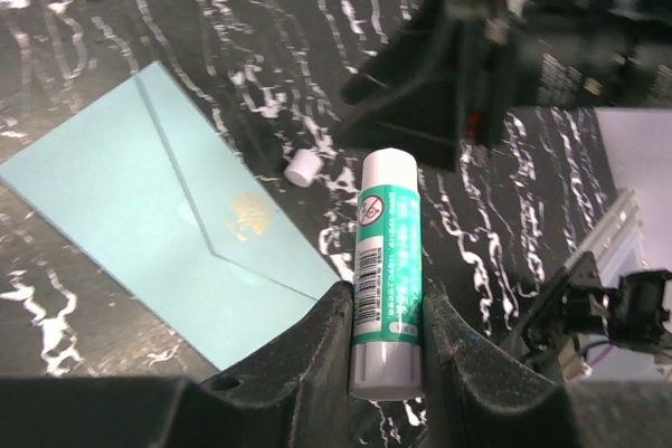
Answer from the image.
Query: What's the 3D distance the envelope near x=140, y=201 to the green-and-white glue stick near x=386, y=258 in centimetres? Use a full sentence.
Result: The 3D distance between the envelope and the green-and-white glue stick comes to 21.7 centimetres.
Query: Guess the length of the green-and-white glue stick. Use centimetres. Use a full sentence.
Result: The object referred to as the green-and-white glue stick is roughly 7.5 centimetres long.
Query: I'm about to grab the green-and-white glue stick. How wide is it in centimetres? Tell me briefly.
Result: The green-and-white glue stick is roughly 1.9 centimetres across.
Query: How far away does the gold seal sit from the point where this was shot in centimetres? Use a full sentence.
Result: The z-distance from the camera to the gold seal is 33.5 centimetres.
Query: Which one's further back, the envelope or the green-and-white glue stick? Use a full sentence.
Result: Of the envelope and the green-and-white glue stick, the one farther from the camera is the envelope.
